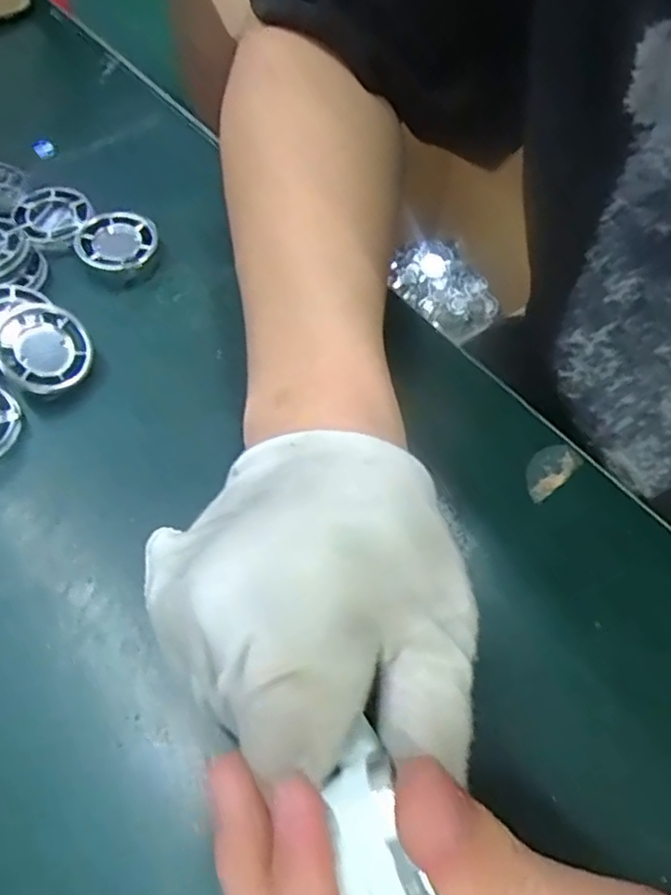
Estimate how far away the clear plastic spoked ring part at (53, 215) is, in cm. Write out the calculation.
Edge pixels: (13, 214), (93, 214)
True span ≈ 4.1 cm
Span in pixels = 93 - 13 = 80 px
Focal length ≈ 680 px
Depth = focal length × true span / span in pixels = 680 × 4.1 / 80 = 34.8 cm
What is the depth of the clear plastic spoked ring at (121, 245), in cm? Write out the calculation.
Edge pixels: (73, 242), (158, 242)
True span ≈ 4.2 cm
Span in pixels = 158 - 73 = 85 px
Depth = focal length × true span / span in pixels = 680 × 4.2 / 85 = 33.6 cm
